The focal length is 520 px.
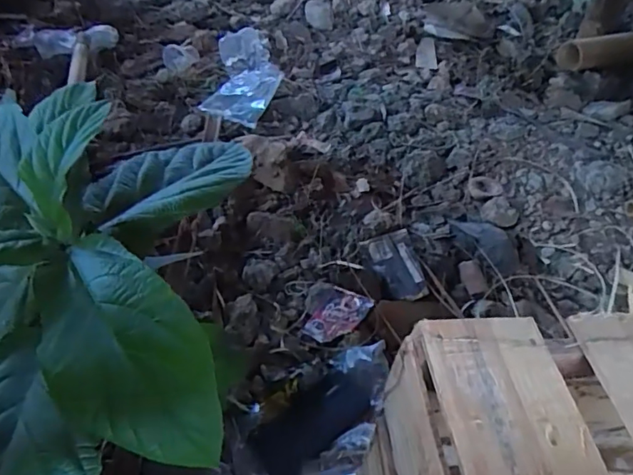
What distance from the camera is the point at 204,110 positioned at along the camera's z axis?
3.779ft

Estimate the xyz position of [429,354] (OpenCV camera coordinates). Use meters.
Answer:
(0.083, 0.086, 0.387)

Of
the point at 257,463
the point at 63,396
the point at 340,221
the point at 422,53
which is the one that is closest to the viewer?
the point at 63,396

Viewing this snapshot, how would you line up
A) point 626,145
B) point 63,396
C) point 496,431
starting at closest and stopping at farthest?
point 496,431
point 63,396
point 626,145

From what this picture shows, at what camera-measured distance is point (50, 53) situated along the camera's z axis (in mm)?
1226

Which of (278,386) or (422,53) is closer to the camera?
(278,386)

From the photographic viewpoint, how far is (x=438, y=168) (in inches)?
43.69

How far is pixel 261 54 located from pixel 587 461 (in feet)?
4.19

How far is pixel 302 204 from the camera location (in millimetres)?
1032

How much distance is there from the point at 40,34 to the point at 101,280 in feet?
3.52

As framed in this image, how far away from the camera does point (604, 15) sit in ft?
4.75

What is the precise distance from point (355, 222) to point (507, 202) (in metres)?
0.31

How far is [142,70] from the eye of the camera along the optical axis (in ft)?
4.25

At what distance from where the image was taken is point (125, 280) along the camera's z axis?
1.363 ft

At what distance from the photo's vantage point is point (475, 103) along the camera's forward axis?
1.27 metres

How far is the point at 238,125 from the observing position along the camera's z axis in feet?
3.70

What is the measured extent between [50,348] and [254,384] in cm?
42.4

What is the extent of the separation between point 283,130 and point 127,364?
2.787ft

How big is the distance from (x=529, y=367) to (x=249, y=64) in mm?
1170

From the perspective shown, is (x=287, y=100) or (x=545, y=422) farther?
(x=287, y=100)

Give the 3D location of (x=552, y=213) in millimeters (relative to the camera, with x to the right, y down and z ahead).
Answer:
(482, -50, 1057)

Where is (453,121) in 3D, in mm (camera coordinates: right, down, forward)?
(330, -279, 1227)

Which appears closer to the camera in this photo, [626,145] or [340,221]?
[340,221]
